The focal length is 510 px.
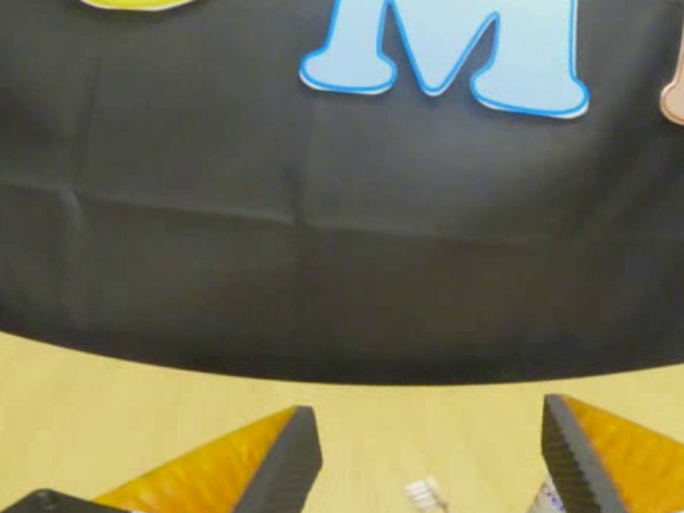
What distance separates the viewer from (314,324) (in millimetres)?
714

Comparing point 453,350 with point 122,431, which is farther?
point 453,350

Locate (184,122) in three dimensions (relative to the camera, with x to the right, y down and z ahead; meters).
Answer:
(-0.221, -0.198, 0.633)

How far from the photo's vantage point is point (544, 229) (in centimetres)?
67.9

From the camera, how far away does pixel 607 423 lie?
0.380ft

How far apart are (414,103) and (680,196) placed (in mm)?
467

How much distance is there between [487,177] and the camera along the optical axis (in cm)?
65.7

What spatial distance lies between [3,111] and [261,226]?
0.463 meters

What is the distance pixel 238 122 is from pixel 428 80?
266 mm

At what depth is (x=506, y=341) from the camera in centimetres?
73.2

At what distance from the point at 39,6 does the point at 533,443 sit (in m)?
0.942

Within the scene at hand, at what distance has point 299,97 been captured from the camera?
62.7 centimetres

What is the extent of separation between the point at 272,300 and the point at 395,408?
0.793 ft

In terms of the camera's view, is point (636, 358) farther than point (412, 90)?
Yes

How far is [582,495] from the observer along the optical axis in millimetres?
94

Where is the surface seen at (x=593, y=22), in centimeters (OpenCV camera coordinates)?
(36.6, -38.8, 59.0)

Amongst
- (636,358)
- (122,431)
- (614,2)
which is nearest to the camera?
(122,431)

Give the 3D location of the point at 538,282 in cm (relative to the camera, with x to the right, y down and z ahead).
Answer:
(29.1, 5.0, 70.3)

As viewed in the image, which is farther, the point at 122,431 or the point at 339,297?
the point at 339,297

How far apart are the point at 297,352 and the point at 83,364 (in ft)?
1.020

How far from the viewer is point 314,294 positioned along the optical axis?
2.303ft

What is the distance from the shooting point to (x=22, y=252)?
0.674 meters

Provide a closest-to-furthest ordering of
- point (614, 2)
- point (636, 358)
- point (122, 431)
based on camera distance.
1. point (122, 431)
2. point (614, 2)
3. point (636, 358)
